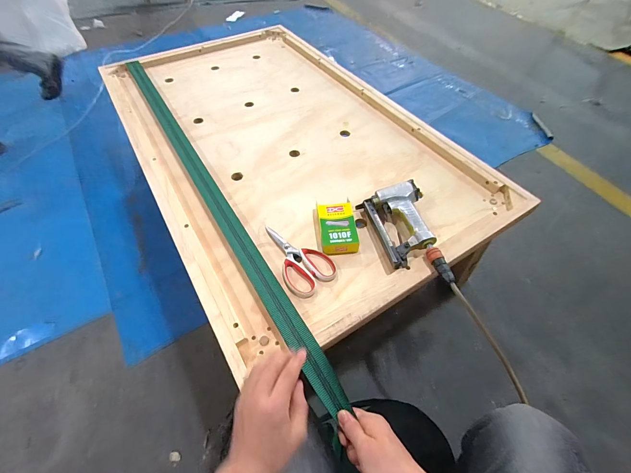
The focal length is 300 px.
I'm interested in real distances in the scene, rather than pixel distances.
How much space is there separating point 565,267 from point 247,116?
1180 mm

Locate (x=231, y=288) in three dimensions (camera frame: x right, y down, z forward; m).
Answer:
(-0.162, 0.101, 0.581)

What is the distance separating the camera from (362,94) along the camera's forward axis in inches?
38.24

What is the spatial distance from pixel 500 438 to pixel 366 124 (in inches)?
30.46

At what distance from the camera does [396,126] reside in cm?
86.5

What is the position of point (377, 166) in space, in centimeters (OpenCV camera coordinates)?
(16.4, -18.5, 79.2)

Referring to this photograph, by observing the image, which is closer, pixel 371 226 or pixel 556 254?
pixel 371 226

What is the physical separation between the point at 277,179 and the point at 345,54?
62.67 inches

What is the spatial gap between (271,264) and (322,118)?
0.524m

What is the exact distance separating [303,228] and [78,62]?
2104 mm

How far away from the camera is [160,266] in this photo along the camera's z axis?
0.990 meters

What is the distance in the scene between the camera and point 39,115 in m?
1.539

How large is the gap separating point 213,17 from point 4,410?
8.662 feet

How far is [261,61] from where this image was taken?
1.142m

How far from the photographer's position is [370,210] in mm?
662

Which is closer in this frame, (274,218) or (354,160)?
(274,218)

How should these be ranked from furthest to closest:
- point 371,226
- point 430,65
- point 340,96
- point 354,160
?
point 430,65 > point 340,96 > point 354,160 > point 371,226

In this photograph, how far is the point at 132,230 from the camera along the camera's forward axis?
1103 millimetres

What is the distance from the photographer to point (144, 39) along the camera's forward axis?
6.688 ft

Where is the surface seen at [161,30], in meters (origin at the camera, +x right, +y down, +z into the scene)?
(-1.105, -1.473, 2.150)

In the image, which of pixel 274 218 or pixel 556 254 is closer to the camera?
pixel 274 218

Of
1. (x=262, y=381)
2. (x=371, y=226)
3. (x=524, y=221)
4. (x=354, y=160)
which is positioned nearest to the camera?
(x=262, y=381)

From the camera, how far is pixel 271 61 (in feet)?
3.740
